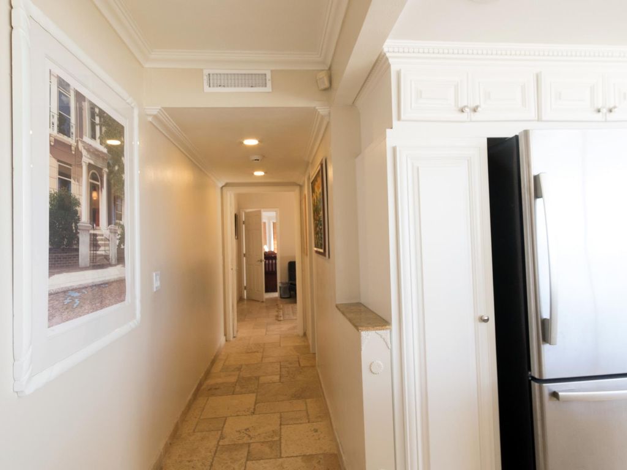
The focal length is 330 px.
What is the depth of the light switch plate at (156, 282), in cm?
203.5
